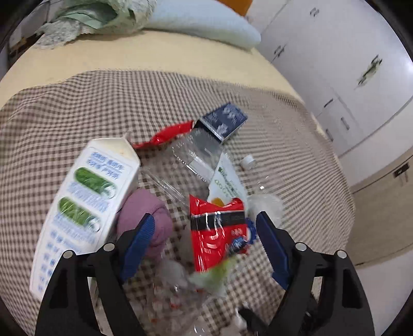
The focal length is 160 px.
range to the red snack wrapper at (217, 233) (cm):
14.4
range to the purple rolled sock at (143, 201) (cm):
15.1
range to the white-and-green milk carton at (82, 207) (cm):
11.2
range to pixel (130, 173) (cm):
14.7
range to pixel (221, 125) (cm):
29.5
